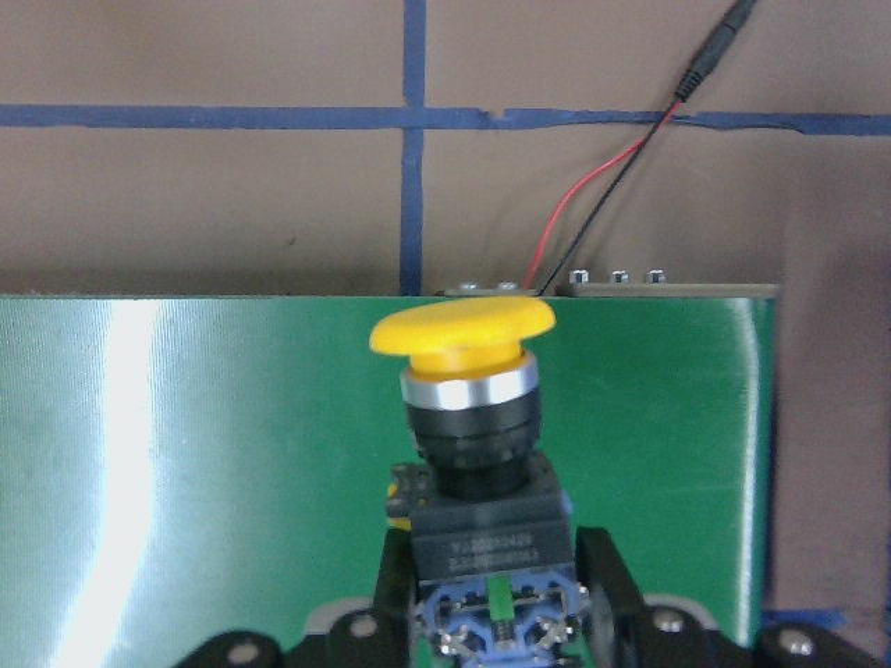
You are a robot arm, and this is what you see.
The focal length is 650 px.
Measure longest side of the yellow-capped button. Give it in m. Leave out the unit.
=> 0.041
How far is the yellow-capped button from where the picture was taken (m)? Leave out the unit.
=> 0.140
